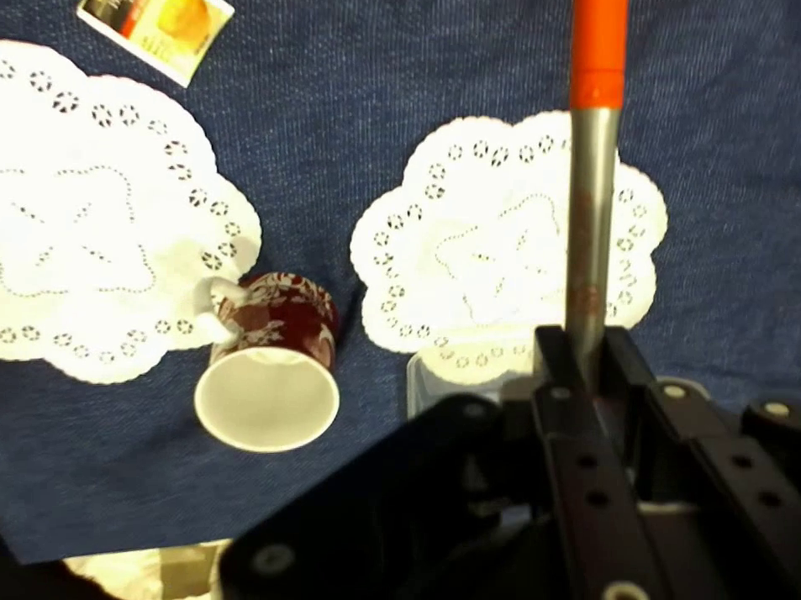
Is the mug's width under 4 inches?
yep

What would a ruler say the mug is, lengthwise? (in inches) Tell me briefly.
5.0 inches end to end.

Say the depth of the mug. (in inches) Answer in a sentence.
The depth is 16.8 inches.

